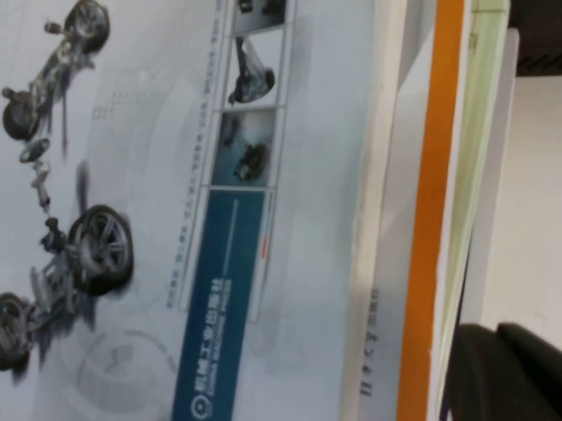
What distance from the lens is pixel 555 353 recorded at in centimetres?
9.9

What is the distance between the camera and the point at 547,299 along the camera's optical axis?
0.247 meters

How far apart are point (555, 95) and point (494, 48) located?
111mm

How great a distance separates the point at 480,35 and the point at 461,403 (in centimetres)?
12.3

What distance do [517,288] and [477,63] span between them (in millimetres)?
124

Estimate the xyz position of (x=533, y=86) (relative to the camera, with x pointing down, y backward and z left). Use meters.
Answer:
(-0.068, -0.268, -0.127)

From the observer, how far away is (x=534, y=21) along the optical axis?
0.693 feet

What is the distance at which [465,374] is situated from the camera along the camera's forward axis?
10.3 centimetres

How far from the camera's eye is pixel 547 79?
0.265 m

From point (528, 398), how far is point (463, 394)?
22mm

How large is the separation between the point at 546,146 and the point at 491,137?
5.3 centimetres

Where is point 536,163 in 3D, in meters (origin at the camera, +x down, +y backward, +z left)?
(-0.029, -0.262, -0.125)

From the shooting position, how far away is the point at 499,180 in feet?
0.730

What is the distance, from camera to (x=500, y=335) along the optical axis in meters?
0.108

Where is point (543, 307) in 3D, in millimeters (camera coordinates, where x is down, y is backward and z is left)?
(39, -248, -121)

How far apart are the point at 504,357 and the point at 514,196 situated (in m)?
0.185

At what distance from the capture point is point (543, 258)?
252mm

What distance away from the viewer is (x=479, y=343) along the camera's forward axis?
0.103 metres
